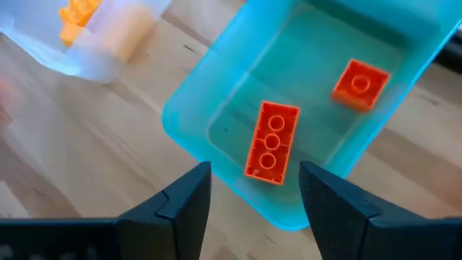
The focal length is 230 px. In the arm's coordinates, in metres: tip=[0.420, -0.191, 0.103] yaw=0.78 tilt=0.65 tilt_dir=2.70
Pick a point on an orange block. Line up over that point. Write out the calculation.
Orange block: pixel (278, 116)
Going straight down, the gripper lands at: (275, 178)
Error right in the image: about 0.005 m
Error up in the image: about 0.050 m
Image right, in the arm's axes = (cos(yaw), sin(yaw)) = (cos(0.78), sin(0.78)) = (0.711, 0.703)
Image up, in the arm's axes = (-sin(yaw), cos(yaw)) = (-0.703, 0.711)
Move = error right * image right + error up * image up = 0.005 * (0.711, 0.703) + 0.050 * (-0.703, 0.711) = (-0.032, 0.039) m
Target = tip + move = (0.420, -0.191) + (-0.032, 0.039) = (0.388, -0.152) m
Length of the move = sqrt((-0.032)^2 + 0.039^2) = 0.050 m
Lined up to begin with (within 0.02 m)? 0.050 >= 0.02, so no
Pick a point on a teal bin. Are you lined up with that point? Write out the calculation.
Teal bin: pixel (276, 58)
Going straight down, the gripper lands at: (275, 178)
Error right in the image: about 0.004 m
Error up in the image: about 0.116 m
Image right, in the arm's axes = (cos(yaw), sin(yaw)) = (cos(0.78), sin(0.78)) = (0.711, 0.703)
Image up, in the arm's axes = (-sin(yaw), cos(yaw)) = (-0.703, 0.711)
Move = error right * image right + error up * image up = 0.004 * (0.711, 0.703) + 0.116 * (-0.703, 0.711) = (-0.079, 0.085) m
Target = tip + move = (0.420, -0.191) + (-0.079, 0.085) = (0.341, -0.106) m
Length of the move = sqrt((-0.079)^2 + 0.085^2) = 0.116 m
Lined up (within 0.02 m)? 0.116 >= 0.02, so no
